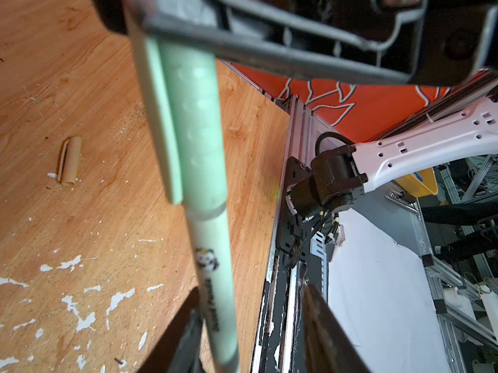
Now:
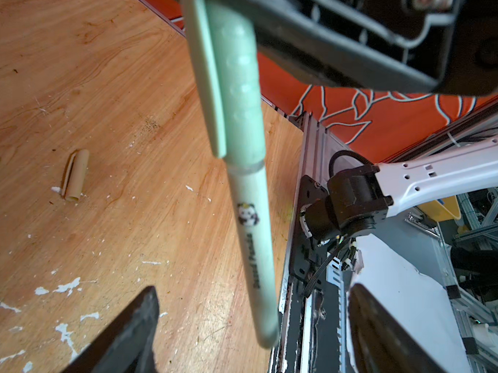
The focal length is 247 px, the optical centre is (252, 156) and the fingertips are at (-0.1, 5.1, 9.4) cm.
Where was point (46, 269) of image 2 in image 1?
[49, 248]
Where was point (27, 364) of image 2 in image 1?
[38, 331]
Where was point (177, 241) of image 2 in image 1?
[170, 221]
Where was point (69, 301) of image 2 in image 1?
[72, 276]
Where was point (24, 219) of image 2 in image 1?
[24, 203]
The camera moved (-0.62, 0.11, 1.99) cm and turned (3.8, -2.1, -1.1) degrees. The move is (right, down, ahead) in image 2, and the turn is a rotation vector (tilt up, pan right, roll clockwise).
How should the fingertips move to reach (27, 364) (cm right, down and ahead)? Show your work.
Same point in image 1: (38, 331)
Lens distortion: small
Without the rotation = (38, 331) rotated by (-3.8, 2.1, 1.1) degrees = (40, 346)
Shift in y = 346 - 364 = -18 px
Pixels from centre = 346 - 156 = 190 px
Depth = (focal length × move down - pixels from centre × move ahead) / shift = (247 × 0.11 - 190 × 1.99) / (-18) = (27.17 - 378.1) / (-18) = -350.93 / (-18) = 19.5 cm
Right of the camera ≈ -17.8 cm
Down from the camera ≈ 15.4 cm
From the fingertips = (right, down, depth) - fingertips = (-17.8, 15.4, 19.5) - (-0.1, 5.1, 9.4) = (-17.7, 10.3, 10.1) cm
Would the fingertips close on that exact spot? no
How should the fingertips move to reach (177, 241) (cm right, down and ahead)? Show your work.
Same point in image 1: (170, 221)
Lens distortion: small
Without the rotation = (170, 221) rotated by (-3.8, 2.1, 1.1) degrees = (177, 236)
Shift in y = 236 - 241 = -5 px, too small to triangulate
Depth by eye ≈ 30.7 cm
Right of the camera ≈ -9.3 cm
Down from the camera ≈ 9.9 cm
From the fingertips = (right, down, depth) - fingertips = (-9.3, 9.9, 30.7) - (-0.1, 5.1, 9.4) = (-9.2, 4.8, 21.3) cm
Would the fingertips close on that exact spot? no
